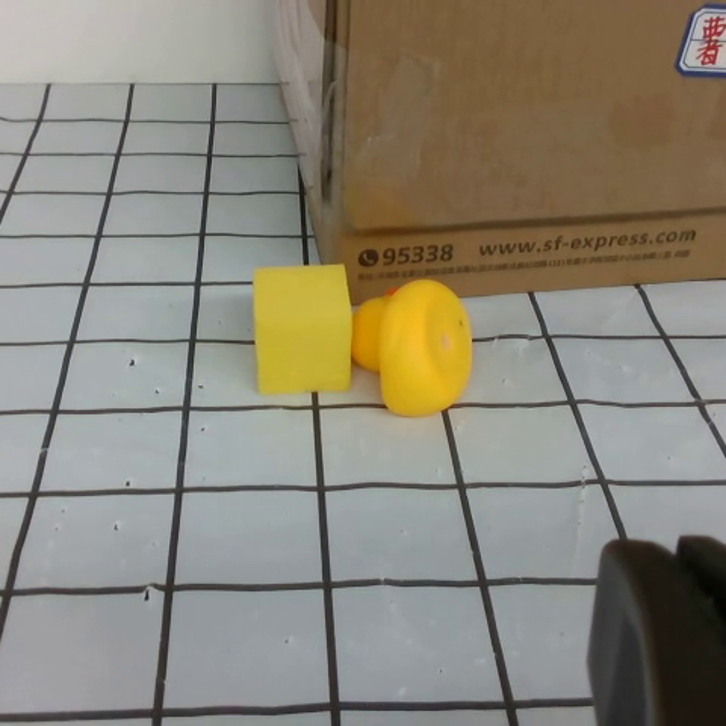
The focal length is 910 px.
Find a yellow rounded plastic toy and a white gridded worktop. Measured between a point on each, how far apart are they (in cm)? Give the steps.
Yellow rounded plastic toy: at (422, 347), depth ≈ 31.9 cm
White gridded worktop: at (133, 452), depth ≈ 32.2 cm
Gap in the image plane ≈ 10.8 cm
Depth gap = 32.2 - 31.9 = 0.3 cm
Total distance = √(gap in the image plane² + depth gap²) = √(10.8² + 0.3²) = 10.8 cm
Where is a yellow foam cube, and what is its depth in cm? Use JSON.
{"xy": [301, 328], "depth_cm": 32.8}
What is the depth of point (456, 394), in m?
0.33
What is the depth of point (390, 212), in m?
0.35
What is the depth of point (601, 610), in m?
0.11
